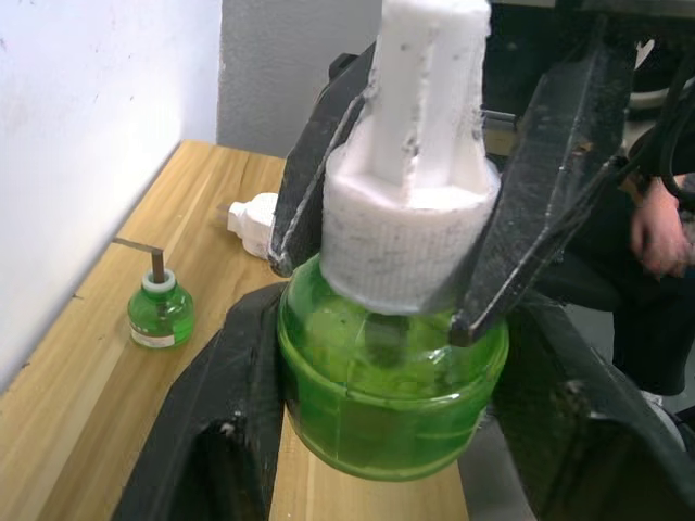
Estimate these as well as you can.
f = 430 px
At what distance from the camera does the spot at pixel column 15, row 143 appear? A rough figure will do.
0.26 m.
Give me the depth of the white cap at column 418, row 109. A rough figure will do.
0.05 m.
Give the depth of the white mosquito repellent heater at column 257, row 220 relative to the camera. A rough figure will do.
0.39 m.
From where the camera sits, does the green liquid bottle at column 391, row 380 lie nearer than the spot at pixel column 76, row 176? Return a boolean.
True
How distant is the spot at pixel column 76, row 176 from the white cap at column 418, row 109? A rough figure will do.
0.35 m.
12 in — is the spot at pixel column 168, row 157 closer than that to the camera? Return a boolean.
False
